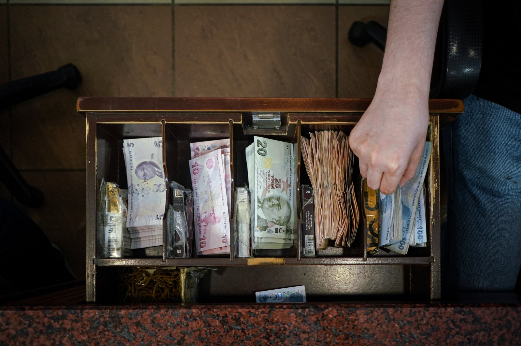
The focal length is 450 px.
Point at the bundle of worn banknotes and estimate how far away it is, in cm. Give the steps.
Location: (330, 188)
Edges: (325, 131), (337, 246)
Size in pixels = sqrt((337 - 325)^2 + (246 - 131)^2) = 116 px
Real size ≈ 15.0 cm
Distance = focal length * real size / size in pixels = 450 * 15.0 / 116 = 58.2 cm
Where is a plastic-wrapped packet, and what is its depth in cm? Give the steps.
Location: (110, 221)
Edges: (109, 182), (111, 257)
Size in pixels = sqrt((111 - 109)^2 + (257 - 182)^2) = 75 px
Real size ≈ 9.6 cm
Distance = focal length * real size / size in pixels = 450 * 9.6 / 75 = 57.6 cm
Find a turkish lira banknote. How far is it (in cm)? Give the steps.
Location: (274, 192)
Edges: (271, 139), (275, 247)
Size in pixels = sqrt((275 - 271)^2 + (247 - 139)^2) = 108 px
Real size ≈ 14.4 cm
Distance = focal length * real size / size in pixels = 450 * 14.4 / 108 = 60.0 cm
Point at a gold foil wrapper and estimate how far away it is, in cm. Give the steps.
Location: (371, 216)
Edges: (366, 179), (374, 253)
Size in pixels = sqrt((374 - 366)^2 + (253 - 179)^2) = 74 px
Real size ≈ 9.7 cm
Distance = focal length * real size / size in pixels = 450 * 9.7 / 74 = 59.0 cm
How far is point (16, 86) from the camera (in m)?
0.806
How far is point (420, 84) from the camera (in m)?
0.452
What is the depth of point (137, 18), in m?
0.876
